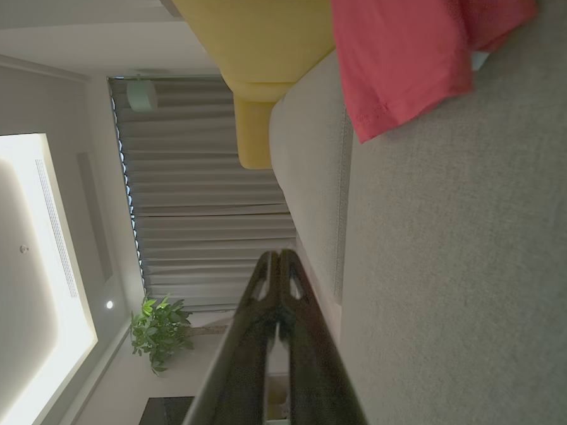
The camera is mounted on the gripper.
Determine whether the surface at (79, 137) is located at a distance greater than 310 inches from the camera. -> No
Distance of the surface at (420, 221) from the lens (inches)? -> 8.2
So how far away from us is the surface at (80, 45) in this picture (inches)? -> 77.9
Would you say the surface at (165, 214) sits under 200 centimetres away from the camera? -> No
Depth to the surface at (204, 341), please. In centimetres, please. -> 361.6
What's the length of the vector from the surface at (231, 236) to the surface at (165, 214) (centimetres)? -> 86.4
